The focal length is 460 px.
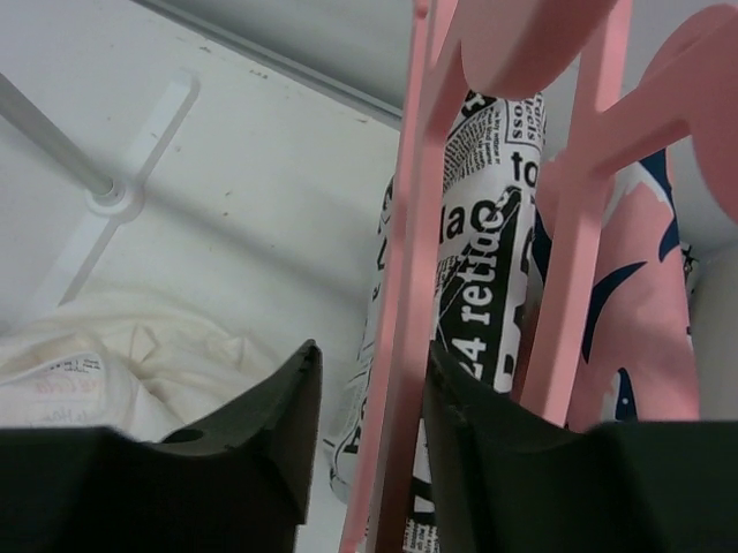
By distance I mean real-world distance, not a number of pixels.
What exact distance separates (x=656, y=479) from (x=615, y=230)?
0.25 metres

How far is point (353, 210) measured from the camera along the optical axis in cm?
56.8

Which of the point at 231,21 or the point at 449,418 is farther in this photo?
the point at 231,21

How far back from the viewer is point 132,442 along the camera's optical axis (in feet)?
0.13

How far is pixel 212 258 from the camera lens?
0.54m

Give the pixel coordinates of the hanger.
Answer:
(405,288)

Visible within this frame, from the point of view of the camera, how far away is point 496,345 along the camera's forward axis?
0.667 feet

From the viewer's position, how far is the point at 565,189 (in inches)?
5.18

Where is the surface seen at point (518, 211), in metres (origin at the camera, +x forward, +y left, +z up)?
(0.209, -0.066, 0.031)

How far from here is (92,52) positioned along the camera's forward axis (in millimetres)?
590

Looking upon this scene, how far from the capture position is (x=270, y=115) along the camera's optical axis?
59.0 cm

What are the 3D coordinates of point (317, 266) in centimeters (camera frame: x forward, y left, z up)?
(54.6, 6.8, 1.5)

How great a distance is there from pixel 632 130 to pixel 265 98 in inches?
22.43

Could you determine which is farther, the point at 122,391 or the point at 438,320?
the point at 122,391

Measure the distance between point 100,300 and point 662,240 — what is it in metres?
0.54

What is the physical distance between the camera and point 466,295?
20.6 cm

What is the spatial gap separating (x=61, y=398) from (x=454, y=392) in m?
0.43

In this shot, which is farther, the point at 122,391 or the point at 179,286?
the point at 179,286
